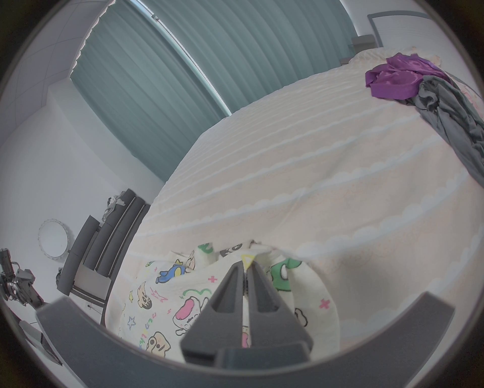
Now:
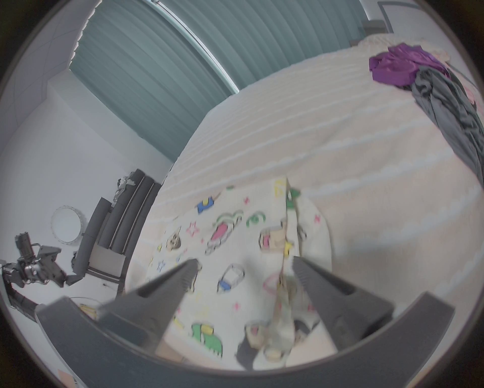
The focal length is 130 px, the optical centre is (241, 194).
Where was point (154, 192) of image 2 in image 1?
[142, 216]
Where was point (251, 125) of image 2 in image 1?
[241, 151]
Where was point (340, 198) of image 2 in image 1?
[354, 258]
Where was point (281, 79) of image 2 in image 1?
[273, 101]
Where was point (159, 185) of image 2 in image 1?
[148, 208]
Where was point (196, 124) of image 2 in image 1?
[189, 146]
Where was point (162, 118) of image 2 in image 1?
[156, 138]
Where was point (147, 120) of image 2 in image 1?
[140, 140]
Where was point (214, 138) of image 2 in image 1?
[202, 164]
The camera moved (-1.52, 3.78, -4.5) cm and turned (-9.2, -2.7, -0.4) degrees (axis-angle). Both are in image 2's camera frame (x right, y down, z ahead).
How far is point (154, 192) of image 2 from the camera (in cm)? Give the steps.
In image 1: (142, 216)
Lens distortion: too large to triangulate
Depth by eye ≈ 179.1 cm
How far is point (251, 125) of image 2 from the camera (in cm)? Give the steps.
In image 1: (241, 151)
Lens distortion: too large to triangulate
Depth by eye ≈ 38.0 cm
